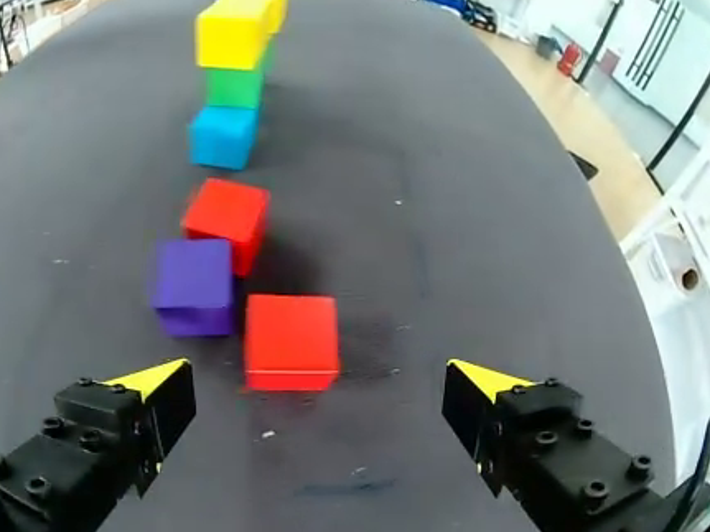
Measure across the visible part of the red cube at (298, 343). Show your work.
Actual size ≈ 3.3 cm
Opposite edges: (244, 343), (338, 343)
Size in pixels = 338 - 244 = 94 px
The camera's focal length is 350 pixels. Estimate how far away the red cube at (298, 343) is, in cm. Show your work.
Depth = focal length · actual size / size in pixels = 350 · 3.3 / 94 = 12.3 cm
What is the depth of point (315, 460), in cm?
11.8
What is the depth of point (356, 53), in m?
0.335
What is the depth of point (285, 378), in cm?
11.5
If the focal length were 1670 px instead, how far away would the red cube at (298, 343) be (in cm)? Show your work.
Depth = focal length · actual size / size in pixels = 1670 · 3.3 / 94 = 58.6 cm
